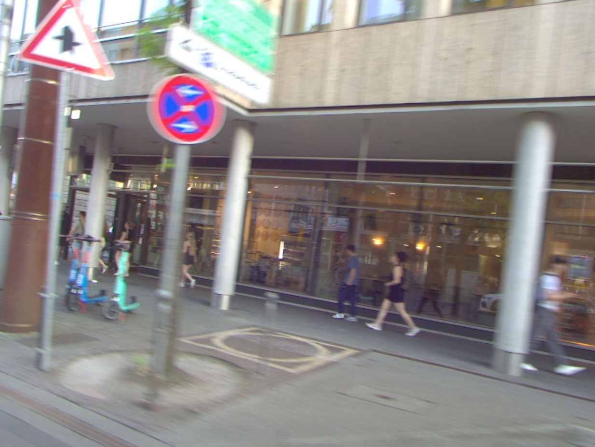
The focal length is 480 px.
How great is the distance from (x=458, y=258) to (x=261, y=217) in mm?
7546

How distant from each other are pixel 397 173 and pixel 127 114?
20.7 ft

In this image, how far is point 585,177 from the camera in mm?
9520

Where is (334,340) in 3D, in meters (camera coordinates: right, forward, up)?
(0.63, 7.94, -1.90)

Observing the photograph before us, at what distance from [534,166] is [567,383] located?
3105mm

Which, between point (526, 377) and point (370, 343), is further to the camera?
point (370, 343)

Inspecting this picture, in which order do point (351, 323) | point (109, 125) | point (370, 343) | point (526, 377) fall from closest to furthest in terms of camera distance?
point (526, 377)
point (370, 343)
point (351, 323)
point (109, 125)

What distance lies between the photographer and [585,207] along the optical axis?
9.41 meters

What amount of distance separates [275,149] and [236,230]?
10.4 feet

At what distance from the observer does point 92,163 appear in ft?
47.6

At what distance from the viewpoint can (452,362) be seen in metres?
7.25

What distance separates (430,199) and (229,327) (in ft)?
27.7

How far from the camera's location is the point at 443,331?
34.5 feet

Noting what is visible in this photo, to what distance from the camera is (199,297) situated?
11.5 meters

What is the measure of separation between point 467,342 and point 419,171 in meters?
3.90

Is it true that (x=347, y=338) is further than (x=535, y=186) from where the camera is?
Yes

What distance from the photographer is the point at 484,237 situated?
16703mm

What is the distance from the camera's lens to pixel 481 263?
57.3ft

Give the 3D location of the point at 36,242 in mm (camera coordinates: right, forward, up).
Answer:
(-3414, 6345, -246)

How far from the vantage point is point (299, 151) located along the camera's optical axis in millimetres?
12089

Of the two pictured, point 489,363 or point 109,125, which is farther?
point 109,125

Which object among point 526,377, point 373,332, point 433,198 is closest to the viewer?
point 526,377

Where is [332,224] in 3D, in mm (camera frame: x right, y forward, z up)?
(1010, 13535, -41)
